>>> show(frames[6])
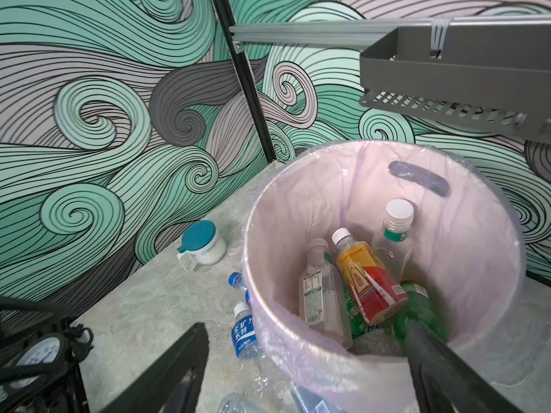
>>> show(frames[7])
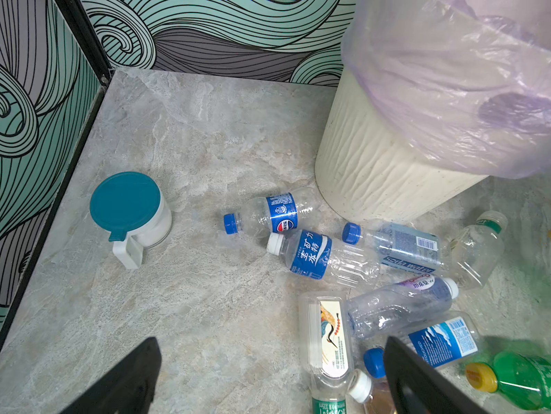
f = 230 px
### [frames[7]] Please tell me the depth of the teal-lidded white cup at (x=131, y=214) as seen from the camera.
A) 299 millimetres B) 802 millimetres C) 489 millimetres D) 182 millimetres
A)

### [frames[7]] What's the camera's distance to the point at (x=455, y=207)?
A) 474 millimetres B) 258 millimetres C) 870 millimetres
A)

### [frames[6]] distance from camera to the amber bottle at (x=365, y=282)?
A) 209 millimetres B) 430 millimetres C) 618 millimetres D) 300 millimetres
D)

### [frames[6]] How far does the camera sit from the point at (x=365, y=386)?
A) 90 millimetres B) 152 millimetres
B)

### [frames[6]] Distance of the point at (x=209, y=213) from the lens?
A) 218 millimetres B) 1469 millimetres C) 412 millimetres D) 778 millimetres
D)

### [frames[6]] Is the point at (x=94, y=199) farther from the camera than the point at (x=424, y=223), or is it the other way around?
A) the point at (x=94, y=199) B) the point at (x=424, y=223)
A)

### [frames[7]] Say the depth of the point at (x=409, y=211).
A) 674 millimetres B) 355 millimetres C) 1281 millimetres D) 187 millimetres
B)

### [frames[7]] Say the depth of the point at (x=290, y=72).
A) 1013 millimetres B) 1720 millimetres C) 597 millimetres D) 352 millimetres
C)

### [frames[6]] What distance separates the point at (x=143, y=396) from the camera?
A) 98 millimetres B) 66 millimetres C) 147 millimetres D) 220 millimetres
B)

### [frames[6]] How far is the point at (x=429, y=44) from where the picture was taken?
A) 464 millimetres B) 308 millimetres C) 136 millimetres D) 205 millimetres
B)

